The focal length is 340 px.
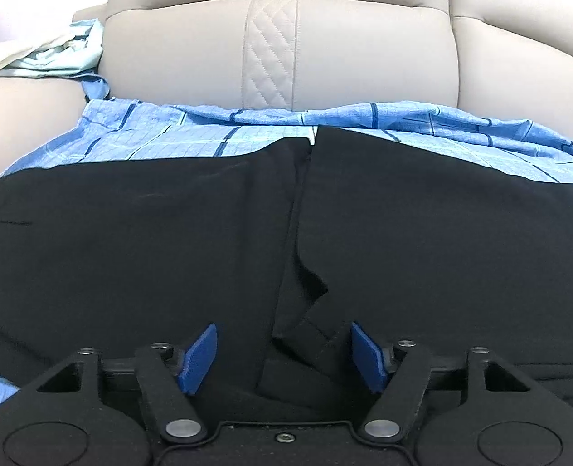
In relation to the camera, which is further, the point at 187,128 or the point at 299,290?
the point at 187,128

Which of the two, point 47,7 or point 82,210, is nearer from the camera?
point 82,210

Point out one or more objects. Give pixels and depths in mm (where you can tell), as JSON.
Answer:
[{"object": "blue checked sheet", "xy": [196, 135], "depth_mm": 423}, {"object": "beige sofa backrest", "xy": [287, 53], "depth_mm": 498}, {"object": "armrest", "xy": [1, 112]}]

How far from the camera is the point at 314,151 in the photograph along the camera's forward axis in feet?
0.941

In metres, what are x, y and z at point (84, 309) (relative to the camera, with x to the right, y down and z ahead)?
(-0.116, 0.043, 0.166)

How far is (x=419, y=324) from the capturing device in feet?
0.534

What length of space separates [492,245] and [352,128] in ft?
1.037

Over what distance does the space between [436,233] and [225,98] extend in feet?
1.428

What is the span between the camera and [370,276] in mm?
188

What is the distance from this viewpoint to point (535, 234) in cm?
22.0

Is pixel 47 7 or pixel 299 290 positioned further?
pixel 47 7

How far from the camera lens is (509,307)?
168mm

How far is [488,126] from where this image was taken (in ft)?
1.561

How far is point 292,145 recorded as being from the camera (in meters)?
0.297

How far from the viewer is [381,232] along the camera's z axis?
214mm

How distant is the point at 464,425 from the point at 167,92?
0.609 m

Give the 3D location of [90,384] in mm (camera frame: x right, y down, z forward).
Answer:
(-50, 38, 69)

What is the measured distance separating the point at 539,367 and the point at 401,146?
226 millimetres
